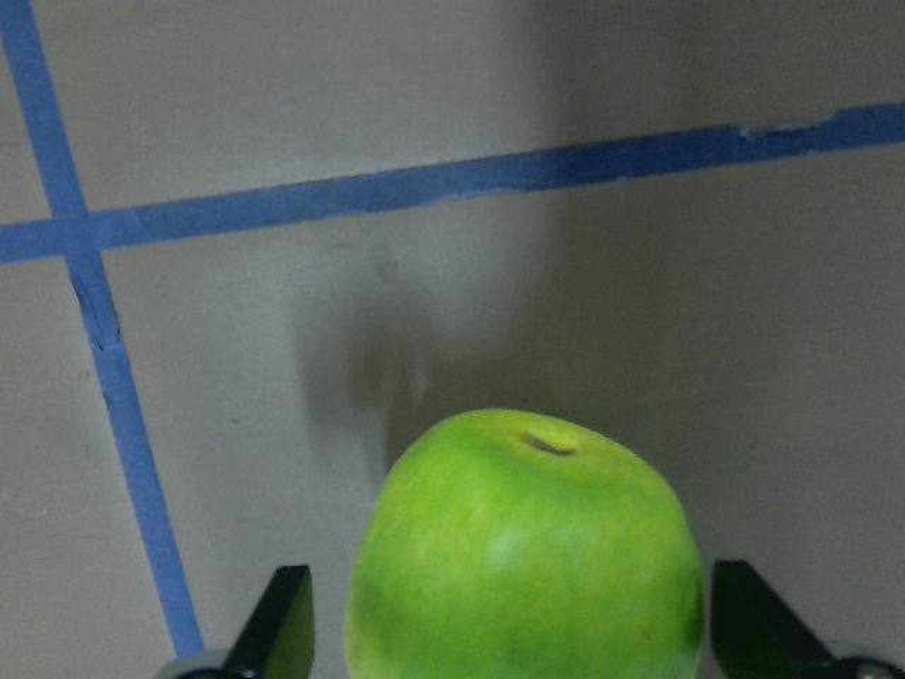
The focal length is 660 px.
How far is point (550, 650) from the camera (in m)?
0.13
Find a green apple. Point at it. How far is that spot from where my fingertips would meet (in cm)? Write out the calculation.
Where the fingertips would meet: pixel (507, 577), depth ≈ 16.0 cm
Green apple: pixel (529, 552), depth ≈ 13.3 cm
Ahead = object depth - fingertip depth = 13.3 - 16.0 = -2.7 cm
Right of the fingertips ≈ 0.2 cm
Down from the fingertips ≈ -1.5 cm
Straight-line distance = √(ahead² + right² + down²) = √((-2.7)² + 0.2² + (-1.5)²) = 3.1 cm
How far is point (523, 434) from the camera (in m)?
0.16
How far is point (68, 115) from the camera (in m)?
0.17
